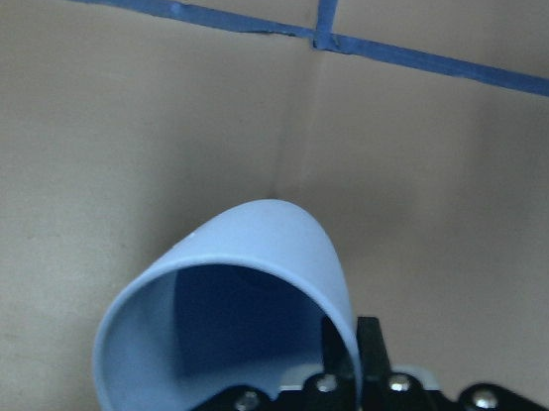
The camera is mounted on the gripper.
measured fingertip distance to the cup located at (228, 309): 3.0 in
